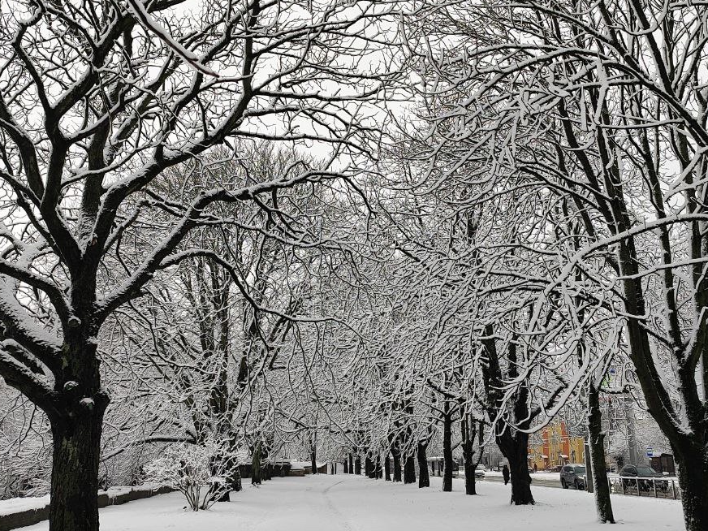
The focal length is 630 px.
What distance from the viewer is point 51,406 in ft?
29.9

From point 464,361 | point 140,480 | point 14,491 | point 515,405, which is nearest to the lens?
point 464,361

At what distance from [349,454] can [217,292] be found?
36.5 metres

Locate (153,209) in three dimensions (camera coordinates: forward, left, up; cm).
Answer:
(1459, 444, 125)

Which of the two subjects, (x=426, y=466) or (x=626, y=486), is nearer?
(x=626, y=486)

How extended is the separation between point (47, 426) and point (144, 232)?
5.37 m

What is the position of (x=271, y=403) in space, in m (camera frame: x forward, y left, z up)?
(11.30, 1.43, -2.43)

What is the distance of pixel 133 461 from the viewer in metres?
26.3

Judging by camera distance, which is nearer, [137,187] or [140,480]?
[137,187]

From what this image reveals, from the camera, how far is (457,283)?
10.2 m

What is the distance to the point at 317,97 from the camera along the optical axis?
10.2 metres

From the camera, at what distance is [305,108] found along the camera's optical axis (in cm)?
1028

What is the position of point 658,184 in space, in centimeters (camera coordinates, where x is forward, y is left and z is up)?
(969, -481, 128)

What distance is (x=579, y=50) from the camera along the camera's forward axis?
22.1 ft

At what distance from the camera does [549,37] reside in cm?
846

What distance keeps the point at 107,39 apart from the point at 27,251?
3.64 metres

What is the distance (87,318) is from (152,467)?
10.0 m

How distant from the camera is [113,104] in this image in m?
10.5

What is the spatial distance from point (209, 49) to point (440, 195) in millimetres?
3964

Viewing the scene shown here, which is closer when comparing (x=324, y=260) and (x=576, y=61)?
(x=576, y=61)

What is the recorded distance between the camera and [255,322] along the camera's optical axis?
38.7 ft

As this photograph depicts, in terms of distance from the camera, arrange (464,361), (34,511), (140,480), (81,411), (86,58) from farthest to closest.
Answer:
(140,480)
(34,511)
(464,361)
(81,411)
(86,58)

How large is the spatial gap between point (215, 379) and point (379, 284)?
1044 centimetres
